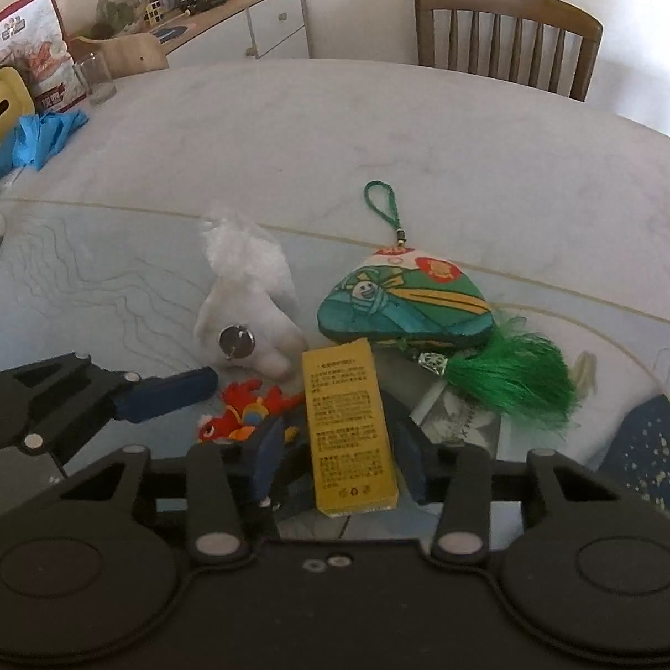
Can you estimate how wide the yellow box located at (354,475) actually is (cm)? 2.6cm
